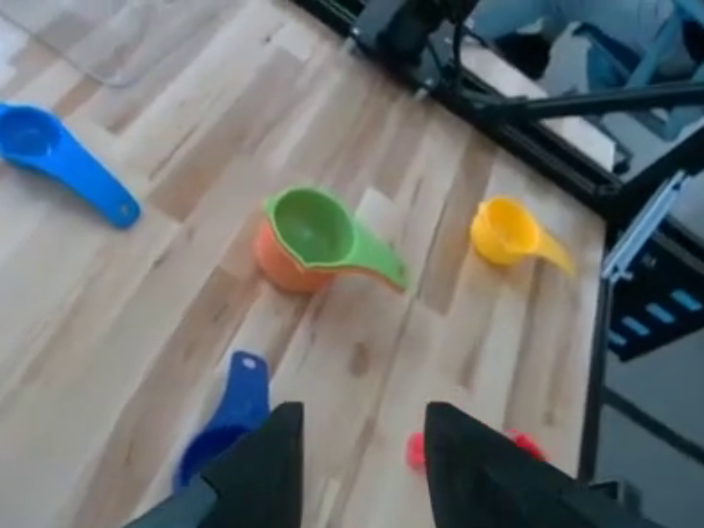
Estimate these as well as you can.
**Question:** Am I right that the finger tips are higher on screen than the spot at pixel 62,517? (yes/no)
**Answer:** Yes.

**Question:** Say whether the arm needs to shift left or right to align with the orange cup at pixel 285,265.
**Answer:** Confirmed: left.

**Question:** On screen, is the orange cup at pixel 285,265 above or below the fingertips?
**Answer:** In the photo, the orange cup at pixel 285,265 is above the fingertips.

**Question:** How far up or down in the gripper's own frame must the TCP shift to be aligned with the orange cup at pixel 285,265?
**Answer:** It's 63 mm down.

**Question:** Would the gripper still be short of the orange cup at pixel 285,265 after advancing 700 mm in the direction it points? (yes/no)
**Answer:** no

